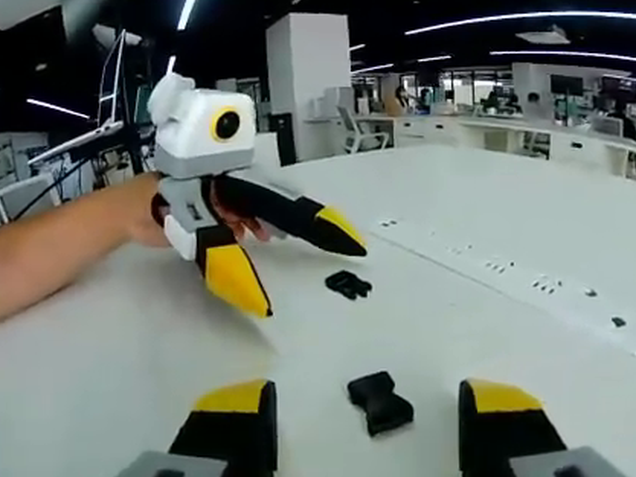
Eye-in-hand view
> What is the distance between the camera and the spot at <162, 421>?
about 0.12m
> If you measured from the camera, would the spot at <217, 232> or the spot at <176, 64> be closer?
the spot at <217, 232>
> How far does the camera sit from the spot at <134, 46>?
about 1.31m
> Range to the spot at <429, 439>?
about 0.10m
> How far is the spot at <609, 107> from me, looking through this camera?
about 2.71m
> Camera distance of the spot at <464, 26>?
about 3.93m
> How far is the spot at <134, 46> to the spot at <176, 64>?
about 4.65m
